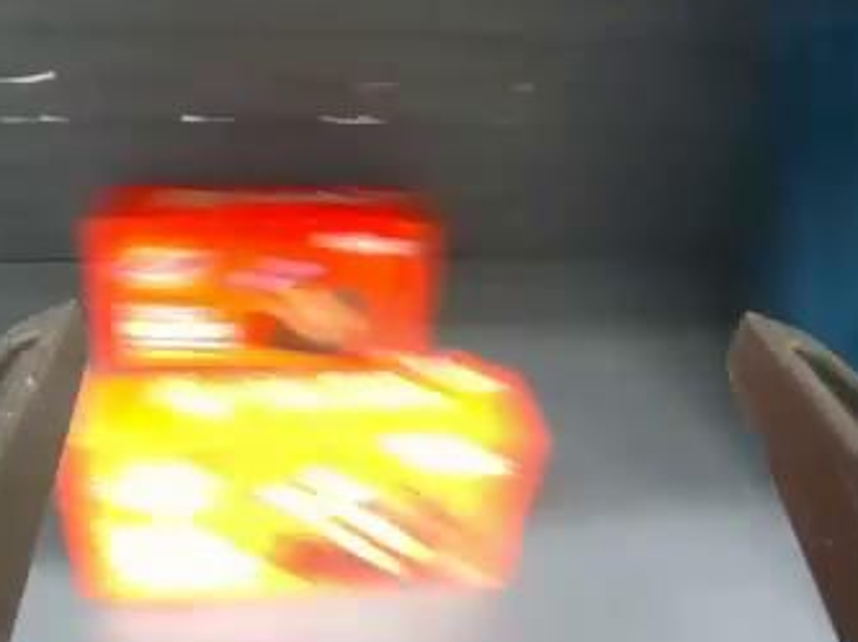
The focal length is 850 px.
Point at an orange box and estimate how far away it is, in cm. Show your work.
Location: (274, 274)
Endpoints: (84, 279), (437, 273)
Span in pixels = √((437 - 84)² + (279 - 273)²) = 353 px
Physical span ≈ 22.2 cm
Depth = focal length × physical span / span in pixels = 850 × 22.2 / 353 = 53.5 cm
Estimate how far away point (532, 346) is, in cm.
58.0
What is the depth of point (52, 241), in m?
0.513
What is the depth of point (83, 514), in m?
0.362
